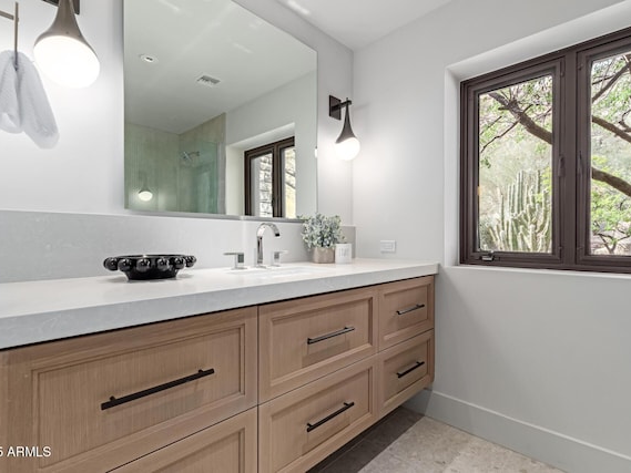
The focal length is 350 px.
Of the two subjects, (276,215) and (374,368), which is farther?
(276,215)

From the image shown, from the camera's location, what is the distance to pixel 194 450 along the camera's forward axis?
0.91 m

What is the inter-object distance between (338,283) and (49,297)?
0.85 m

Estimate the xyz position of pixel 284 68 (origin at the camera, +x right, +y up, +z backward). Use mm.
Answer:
(-176, 971, -2013)

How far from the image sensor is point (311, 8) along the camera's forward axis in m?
2.01

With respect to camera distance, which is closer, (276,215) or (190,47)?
(190,47)

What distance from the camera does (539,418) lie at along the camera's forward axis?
5.28 feet

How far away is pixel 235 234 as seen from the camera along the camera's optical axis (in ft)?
5.82

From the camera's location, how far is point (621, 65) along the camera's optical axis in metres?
1.55

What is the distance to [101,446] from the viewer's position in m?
0.77

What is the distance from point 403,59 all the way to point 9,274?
2.21 m

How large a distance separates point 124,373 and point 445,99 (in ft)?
6.47

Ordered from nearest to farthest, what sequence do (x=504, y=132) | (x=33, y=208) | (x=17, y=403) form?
(x=17, y=403) → (x=33, y=208) → (x=504, y=132)

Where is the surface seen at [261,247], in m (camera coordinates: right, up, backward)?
(-0.28, -0.06, -1.80)

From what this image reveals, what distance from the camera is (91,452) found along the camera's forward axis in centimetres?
75

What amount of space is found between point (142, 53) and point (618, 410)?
249cm

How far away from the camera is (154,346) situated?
0.85 m

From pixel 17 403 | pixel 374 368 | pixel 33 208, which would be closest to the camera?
pixel 17 403

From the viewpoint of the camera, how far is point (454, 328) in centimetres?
190

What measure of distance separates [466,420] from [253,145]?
1872 millimetres

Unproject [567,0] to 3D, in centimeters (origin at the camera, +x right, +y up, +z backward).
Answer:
(113, 106, -153)

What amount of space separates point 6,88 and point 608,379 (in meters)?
2.45
